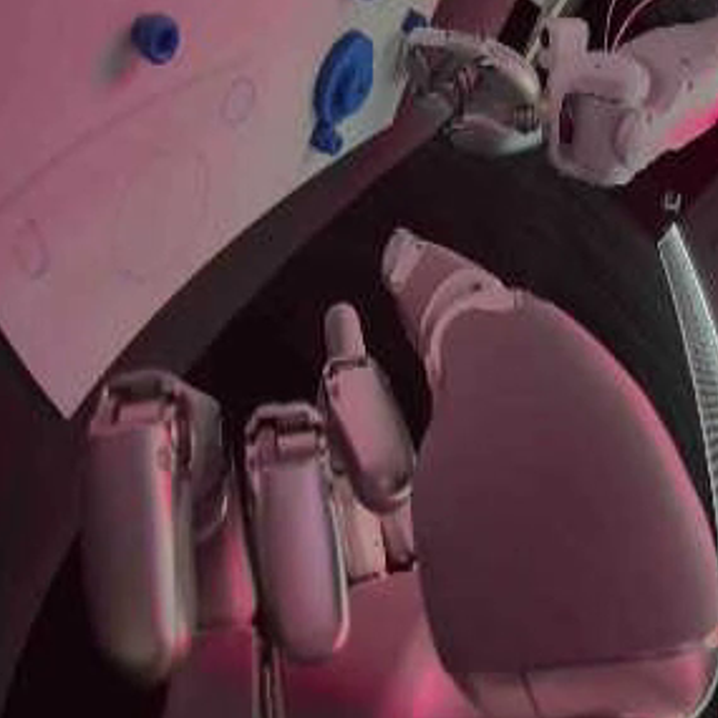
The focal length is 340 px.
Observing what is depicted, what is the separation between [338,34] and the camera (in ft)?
0.648

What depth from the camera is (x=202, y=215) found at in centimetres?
19.5

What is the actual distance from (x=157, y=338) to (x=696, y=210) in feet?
10.343

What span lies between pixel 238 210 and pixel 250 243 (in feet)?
0.161

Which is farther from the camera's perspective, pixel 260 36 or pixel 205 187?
pixel 205 187

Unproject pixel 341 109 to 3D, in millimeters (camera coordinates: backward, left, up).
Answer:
(-236, 20, 150)

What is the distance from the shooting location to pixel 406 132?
0.467 metres

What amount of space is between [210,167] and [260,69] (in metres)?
0.051

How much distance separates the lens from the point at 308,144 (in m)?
0.259

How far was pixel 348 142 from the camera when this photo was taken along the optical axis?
323 mm

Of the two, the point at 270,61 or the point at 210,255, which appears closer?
the point at 270,61

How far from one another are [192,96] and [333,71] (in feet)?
0.356

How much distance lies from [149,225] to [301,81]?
12.0cm

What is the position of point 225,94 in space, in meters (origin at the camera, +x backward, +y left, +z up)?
(-0.154, 0.074, 0.107)

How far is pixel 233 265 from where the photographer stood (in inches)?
10.53

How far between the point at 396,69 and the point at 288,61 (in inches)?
6.95

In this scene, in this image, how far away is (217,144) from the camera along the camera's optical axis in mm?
172

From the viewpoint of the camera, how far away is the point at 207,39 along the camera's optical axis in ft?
0.395

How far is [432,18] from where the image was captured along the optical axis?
288 mm

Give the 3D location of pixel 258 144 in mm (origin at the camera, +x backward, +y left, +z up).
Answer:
(-205, 69, 109)
